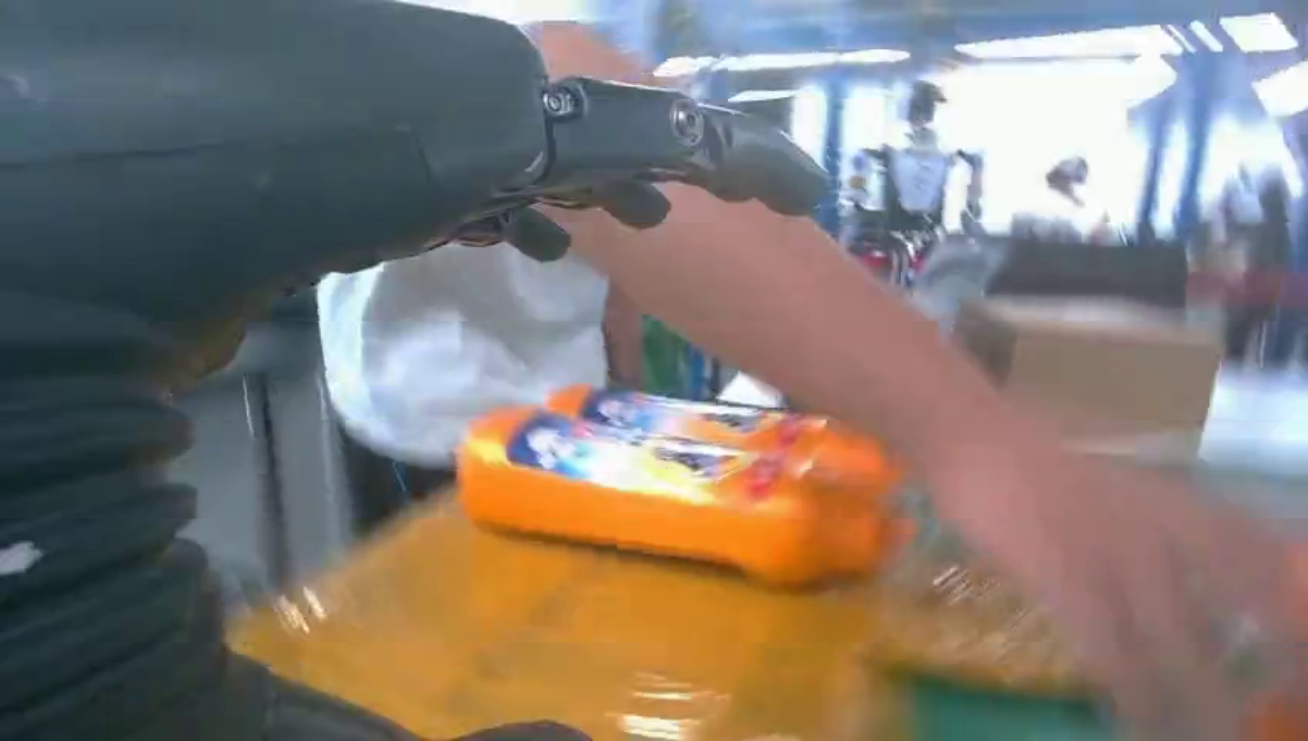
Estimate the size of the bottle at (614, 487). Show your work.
Real size ≈ 26.9 cm
Endpoints: (458, 456), (889, 542)
Apparent size = √((889 - 458)² + (542 - 456)²) = 439 px
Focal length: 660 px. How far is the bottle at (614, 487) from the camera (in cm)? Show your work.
Distance = focal length · real size / apparent size = 660 · 26.9 / 439 = 40.4 cm
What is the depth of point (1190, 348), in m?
0.72
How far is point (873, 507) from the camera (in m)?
0.37
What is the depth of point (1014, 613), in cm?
35.7
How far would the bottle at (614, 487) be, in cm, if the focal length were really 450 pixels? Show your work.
Distance = focal length · real size / apparent size = 450 · 26.9 / 439 = 27.6 cm
